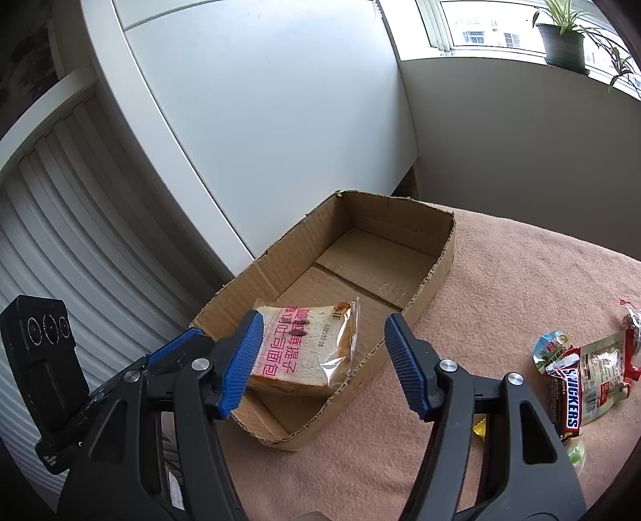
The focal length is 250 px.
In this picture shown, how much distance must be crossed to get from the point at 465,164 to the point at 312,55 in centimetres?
54.5

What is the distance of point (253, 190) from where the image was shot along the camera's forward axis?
1.019 ft

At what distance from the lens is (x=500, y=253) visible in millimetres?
229

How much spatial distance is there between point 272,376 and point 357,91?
0.507 metres

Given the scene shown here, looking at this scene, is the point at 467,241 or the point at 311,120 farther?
the point at 311,120

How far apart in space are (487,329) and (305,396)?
7.02 inches

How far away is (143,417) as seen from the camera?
47 mm

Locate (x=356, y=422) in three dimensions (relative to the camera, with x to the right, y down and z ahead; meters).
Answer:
(0.029, 0.142, 0.170)

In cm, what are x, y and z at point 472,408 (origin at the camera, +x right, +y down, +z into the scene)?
(4.4, 4.6, 5.2)

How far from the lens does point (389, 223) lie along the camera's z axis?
0.292 metres

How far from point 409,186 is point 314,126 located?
0.524 m

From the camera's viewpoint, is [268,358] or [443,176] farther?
[443,176]

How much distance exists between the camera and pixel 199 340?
0.130m

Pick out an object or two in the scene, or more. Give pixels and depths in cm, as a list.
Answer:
- plain grey wall (500, 140): 49.0 cm

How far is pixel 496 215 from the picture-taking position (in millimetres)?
651

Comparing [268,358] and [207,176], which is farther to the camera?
[207,176]

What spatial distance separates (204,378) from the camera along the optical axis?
6.8 cm

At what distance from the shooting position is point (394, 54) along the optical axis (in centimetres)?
49.9
